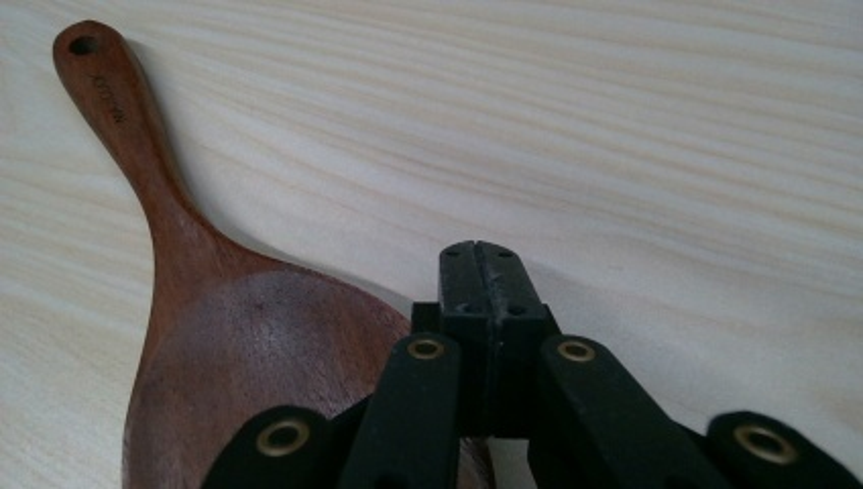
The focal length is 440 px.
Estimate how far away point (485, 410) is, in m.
0.076
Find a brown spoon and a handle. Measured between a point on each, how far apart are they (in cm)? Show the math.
Brown spoon: at (271, 337), depth: about 9.3 cm
Handle: at (100, 72), depth: about 13.9 cm
Gap in the image plane: about 10.3 cm
Depth gap = 13.9 - 9.3 = 4.6 cm
Straight-line distance = sqrt(gap in the image plane^2 + depth gap^2) = sqrt(10.3^2 + 4.6^2) = 11.3 cm
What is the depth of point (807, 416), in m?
0.107
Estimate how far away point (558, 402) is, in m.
0.062
